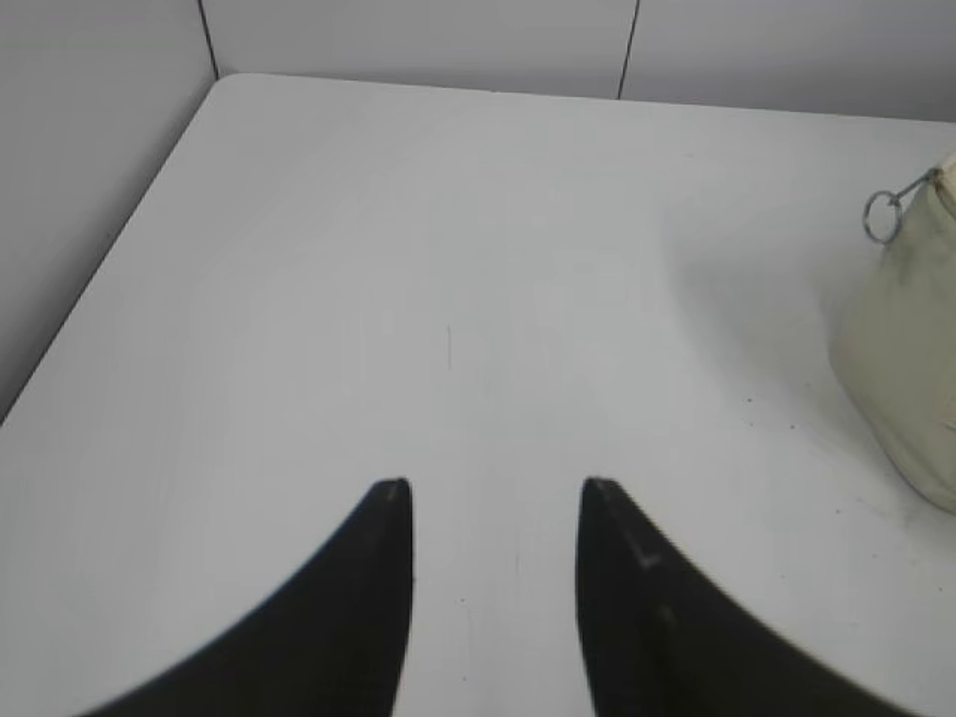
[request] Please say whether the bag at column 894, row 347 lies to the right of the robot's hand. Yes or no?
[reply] yes
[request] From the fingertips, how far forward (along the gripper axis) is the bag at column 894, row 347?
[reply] 29.1 cm
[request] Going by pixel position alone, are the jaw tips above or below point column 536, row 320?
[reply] below
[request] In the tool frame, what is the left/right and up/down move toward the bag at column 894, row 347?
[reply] 23.1 cm right and 8.2 cm down
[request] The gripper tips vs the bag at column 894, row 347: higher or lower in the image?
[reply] lower
